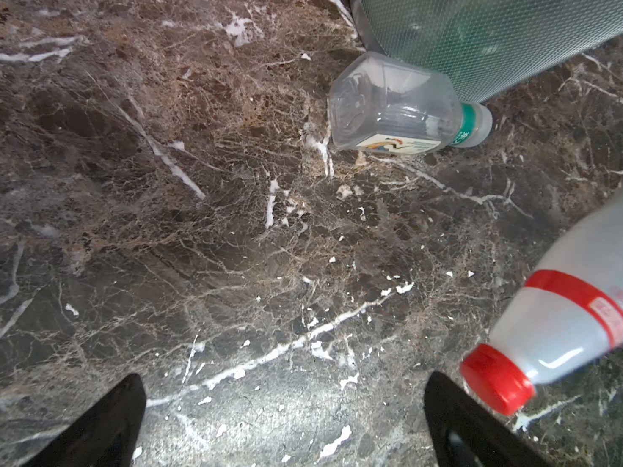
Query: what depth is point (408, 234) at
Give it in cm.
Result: 29 cm.
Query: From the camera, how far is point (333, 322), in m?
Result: 0.25 m.
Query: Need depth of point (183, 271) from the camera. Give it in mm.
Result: 199 mm.
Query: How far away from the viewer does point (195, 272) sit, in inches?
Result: 8 in.
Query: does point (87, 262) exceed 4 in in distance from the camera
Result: Yes.
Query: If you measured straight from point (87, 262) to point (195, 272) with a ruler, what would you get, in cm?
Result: 7 cm.
